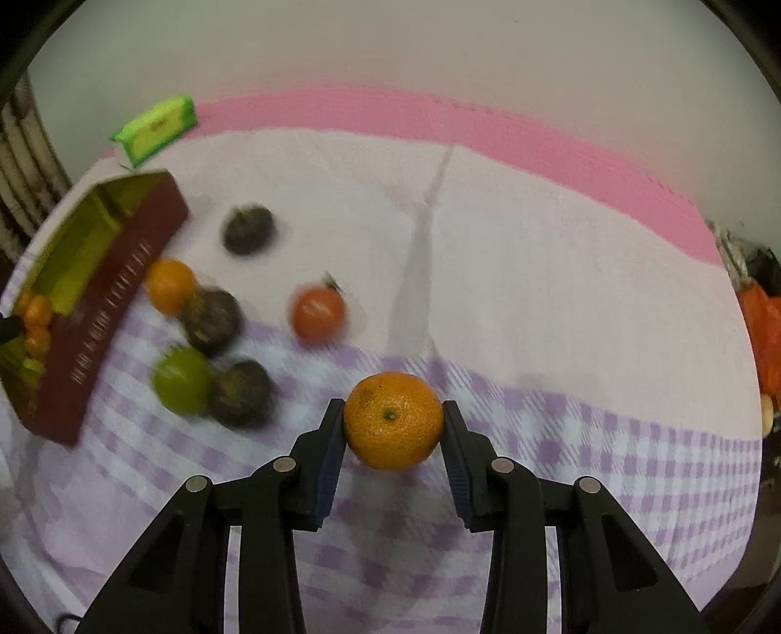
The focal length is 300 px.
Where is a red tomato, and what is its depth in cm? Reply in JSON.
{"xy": [318, 313], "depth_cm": 14.7}
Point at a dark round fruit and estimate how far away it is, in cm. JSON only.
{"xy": [213, 320], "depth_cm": 14.5}
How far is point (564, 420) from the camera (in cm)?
14.8
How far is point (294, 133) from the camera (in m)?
0.28
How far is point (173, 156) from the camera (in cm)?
27.7
